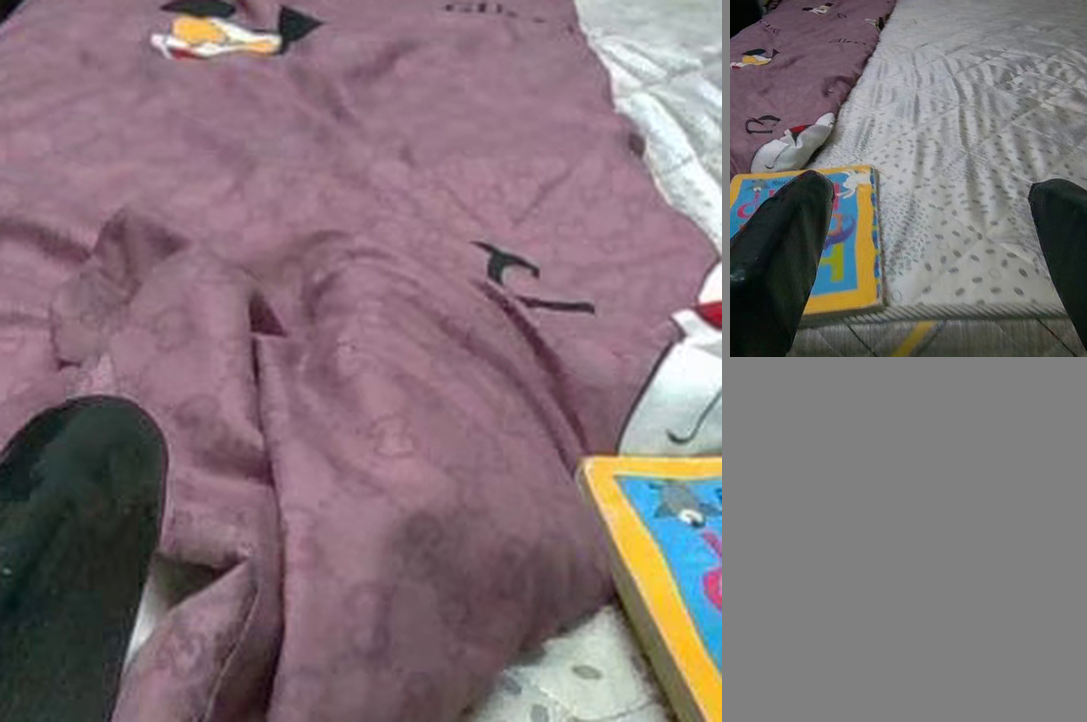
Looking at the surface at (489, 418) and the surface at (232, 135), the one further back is the surface at (232, 135).
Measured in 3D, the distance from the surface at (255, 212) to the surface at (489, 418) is 7.9 inches.
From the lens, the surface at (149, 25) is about 26.4 inches away.
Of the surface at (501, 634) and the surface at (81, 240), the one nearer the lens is the surface at (501, 634).
